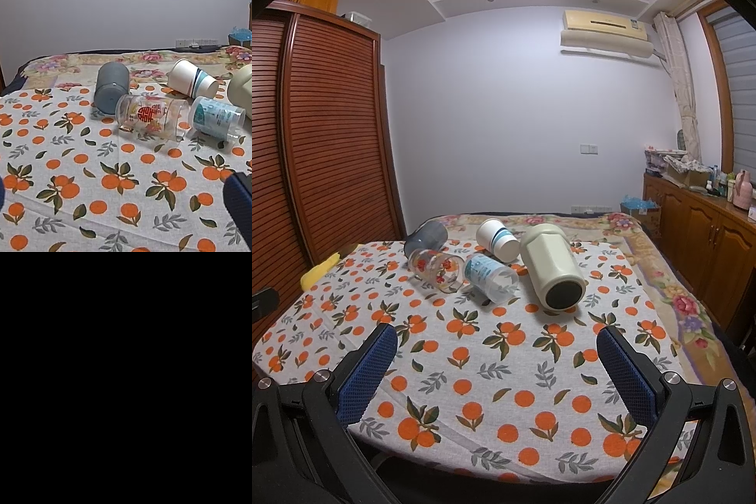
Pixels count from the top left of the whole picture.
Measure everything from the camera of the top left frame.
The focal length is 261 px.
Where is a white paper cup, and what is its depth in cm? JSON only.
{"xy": [191, 77], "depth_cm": 49.5}
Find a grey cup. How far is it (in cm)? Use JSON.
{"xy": [112, 86], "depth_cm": 45.8}
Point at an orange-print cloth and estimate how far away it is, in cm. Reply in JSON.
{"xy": [118, 200], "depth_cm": 30.5}
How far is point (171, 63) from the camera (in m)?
1.45
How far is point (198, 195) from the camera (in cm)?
30.3
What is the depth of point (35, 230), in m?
0.26
